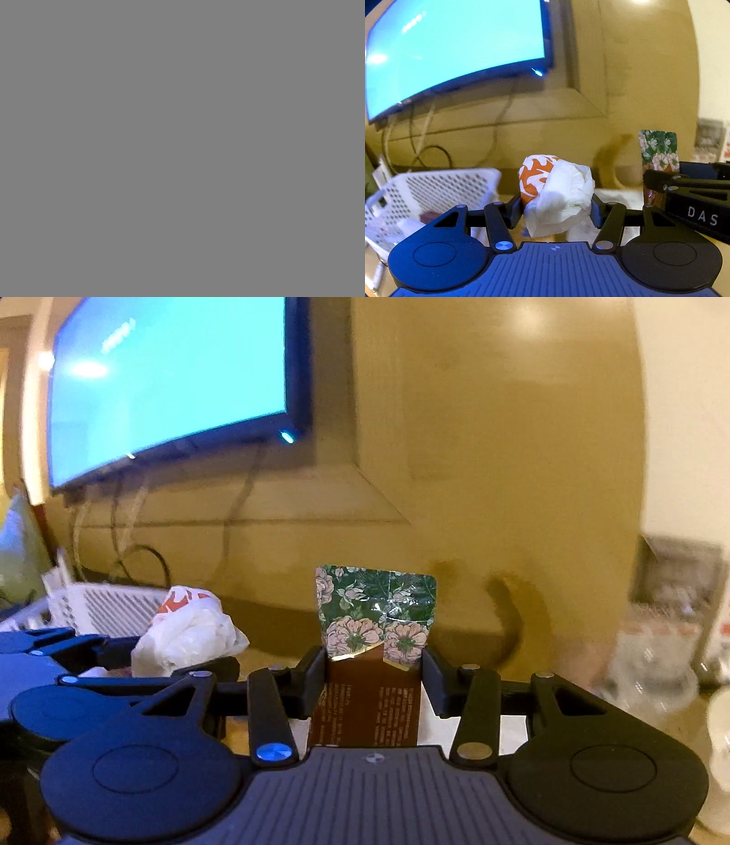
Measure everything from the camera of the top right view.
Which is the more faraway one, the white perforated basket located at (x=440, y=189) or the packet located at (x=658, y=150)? white perforated basket
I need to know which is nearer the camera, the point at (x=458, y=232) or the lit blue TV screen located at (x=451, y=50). point at (x=458, y=232)
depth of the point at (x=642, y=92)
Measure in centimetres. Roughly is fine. 32
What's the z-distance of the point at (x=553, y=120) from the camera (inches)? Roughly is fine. 15
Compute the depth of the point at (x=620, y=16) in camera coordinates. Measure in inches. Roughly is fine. 10
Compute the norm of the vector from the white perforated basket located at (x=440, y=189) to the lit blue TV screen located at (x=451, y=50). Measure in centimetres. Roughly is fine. 32
